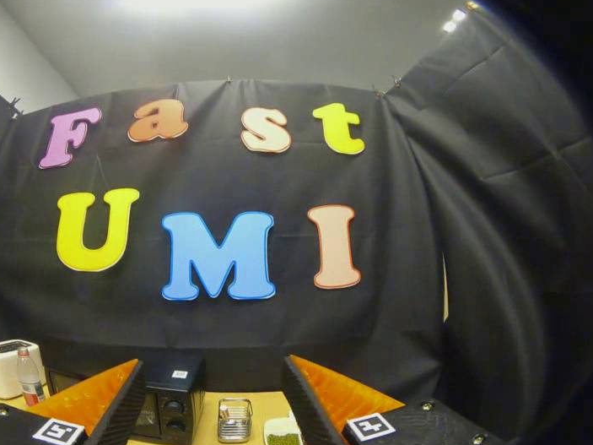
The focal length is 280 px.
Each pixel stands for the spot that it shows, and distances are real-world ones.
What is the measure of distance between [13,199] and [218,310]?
94.0cm

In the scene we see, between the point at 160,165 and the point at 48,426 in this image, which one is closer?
the point at 48,426

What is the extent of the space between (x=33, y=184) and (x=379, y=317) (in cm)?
137.5

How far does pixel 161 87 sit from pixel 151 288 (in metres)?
0.95

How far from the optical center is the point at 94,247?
684 millimetres

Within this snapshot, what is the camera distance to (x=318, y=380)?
4.53 inches

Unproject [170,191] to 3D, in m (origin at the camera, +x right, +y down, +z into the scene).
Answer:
(-0.395, -0.121, 0.796)

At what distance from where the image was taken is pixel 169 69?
1851 mm

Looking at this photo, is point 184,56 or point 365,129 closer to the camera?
point 365,129

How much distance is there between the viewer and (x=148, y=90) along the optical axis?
91.8 centimetres

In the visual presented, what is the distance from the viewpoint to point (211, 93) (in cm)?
96.4

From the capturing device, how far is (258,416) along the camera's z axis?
517 millimetres

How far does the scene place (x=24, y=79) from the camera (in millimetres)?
964

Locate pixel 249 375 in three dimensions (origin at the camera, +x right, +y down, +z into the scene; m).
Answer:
(-0.109, 0.516, 0.687)

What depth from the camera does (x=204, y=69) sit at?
195.2 centimetres

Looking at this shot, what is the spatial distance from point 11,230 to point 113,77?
2007 millimetres

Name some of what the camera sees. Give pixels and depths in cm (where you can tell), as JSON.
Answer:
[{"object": "sectioned dish", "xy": [283, 436], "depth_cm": 41.2}, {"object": "oven", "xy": [168, 409], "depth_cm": 33.6}, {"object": "wire holder", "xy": [235, 420]}]

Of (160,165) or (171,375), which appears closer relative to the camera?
(171,375)
